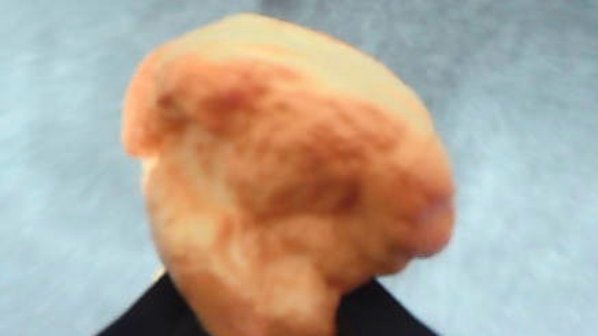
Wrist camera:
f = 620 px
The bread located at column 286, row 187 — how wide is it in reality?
0.045 m.

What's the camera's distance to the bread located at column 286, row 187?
0.079 m.

